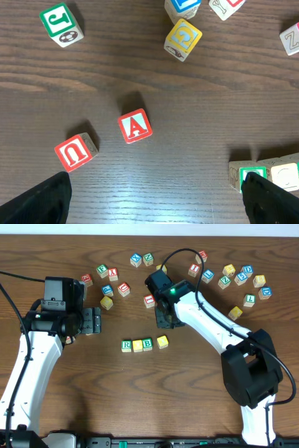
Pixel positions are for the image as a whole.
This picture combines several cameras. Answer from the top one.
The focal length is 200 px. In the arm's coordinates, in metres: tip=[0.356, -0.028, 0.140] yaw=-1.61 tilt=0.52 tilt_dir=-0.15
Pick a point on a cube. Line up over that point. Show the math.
Cube: pixel (136, 125)
Spot straight below the gripper: (146, 147)
Gap right in the image ≈ -0.011 m
Gap up in the image ≈ 0.027 m
Image right, in the arm's axes = (cos(yaw), sin(yaw)) = (cos(-1.61), sin(-1.61)) = (-0.039, -0.999)
Image up, in the arm's axes = (-sin(yaw), cos(yaw)) = (0.999, -0.039)
Move = gap right * image right + gap up * image up = -0.011 * (-0.039, -0.999) + 0.027 * (0.999, -0.039) = (0.027, 0.010) m
Goal = tip + move = (0.356, -0.028) + (0.027, 0.010) = (0.383, -0.018) m
Distance to move = sqrt(0.027^2 + 0.010^2) = 0.029 m
Lined up before the move (within 0.02 m)? 0.029 >= 0.02, so no
